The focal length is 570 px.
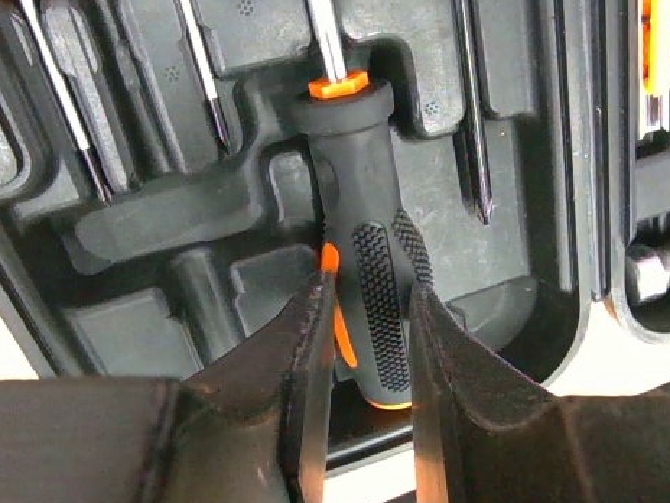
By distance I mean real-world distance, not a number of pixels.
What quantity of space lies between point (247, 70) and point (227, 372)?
2.80 inches

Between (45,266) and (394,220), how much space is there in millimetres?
83

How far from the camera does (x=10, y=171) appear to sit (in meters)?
0.116

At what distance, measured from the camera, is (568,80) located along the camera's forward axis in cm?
13.9

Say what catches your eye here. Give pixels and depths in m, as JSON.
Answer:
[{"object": "large screwdriver", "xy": [361, 220], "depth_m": 0.138}]

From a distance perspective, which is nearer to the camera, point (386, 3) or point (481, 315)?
point (386, 3)

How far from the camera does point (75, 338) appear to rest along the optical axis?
0.459ft

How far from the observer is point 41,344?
0.133 meters

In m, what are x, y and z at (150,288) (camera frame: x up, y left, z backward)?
(-0.009, 0.045, -0.142)

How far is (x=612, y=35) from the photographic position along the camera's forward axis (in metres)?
0.136

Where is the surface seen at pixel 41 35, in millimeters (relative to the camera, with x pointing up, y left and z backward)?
(44, 59, -115)

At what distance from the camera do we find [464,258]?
169 mm

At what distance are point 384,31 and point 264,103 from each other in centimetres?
3.5

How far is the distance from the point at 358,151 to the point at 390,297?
0.039 meters

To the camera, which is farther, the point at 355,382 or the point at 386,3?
the point at 355,382

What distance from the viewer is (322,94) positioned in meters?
0.130

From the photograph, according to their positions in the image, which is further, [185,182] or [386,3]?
[185,182]

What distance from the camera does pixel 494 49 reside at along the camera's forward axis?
0.138m
